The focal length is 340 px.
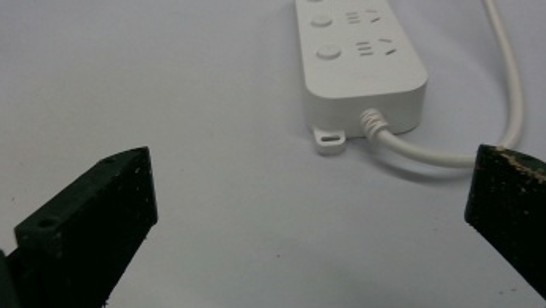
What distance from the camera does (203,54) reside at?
28.8 centimetres

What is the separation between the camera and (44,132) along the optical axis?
0.790 ft

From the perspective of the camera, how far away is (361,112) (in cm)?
18.1

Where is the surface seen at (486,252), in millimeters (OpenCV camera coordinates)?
(89, 41, 141)

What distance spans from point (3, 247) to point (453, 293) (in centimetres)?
21.2

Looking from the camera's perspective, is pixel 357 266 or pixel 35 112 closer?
pixel 357 266

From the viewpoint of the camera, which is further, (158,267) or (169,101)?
(169,101)

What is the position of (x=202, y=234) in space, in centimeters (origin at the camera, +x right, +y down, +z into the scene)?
(-3.4, 3.9, 16.5)

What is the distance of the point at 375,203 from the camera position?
16.5 centimetres

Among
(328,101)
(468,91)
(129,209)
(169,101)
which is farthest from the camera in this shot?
(169,101)

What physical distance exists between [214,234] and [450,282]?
0.339 feet

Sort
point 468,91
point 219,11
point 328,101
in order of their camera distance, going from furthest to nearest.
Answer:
point 219,11 → point 468,91 → point 328,101

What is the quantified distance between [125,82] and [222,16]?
0.401ft

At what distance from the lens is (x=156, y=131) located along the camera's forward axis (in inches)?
8.86

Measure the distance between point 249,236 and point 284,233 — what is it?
0.054 ft

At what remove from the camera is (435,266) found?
140mm

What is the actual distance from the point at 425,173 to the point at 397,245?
4.5cm

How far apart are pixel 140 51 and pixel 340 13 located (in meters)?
0.181

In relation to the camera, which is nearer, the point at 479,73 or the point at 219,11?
the point at 479,73

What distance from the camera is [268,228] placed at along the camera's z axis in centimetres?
16.3

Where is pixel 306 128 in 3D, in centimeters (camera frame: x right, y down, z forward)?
(2.0, -1.6, 20.8)

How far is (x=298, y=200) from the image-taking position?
0.563 feet

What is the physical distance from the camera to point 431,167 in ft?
0.575
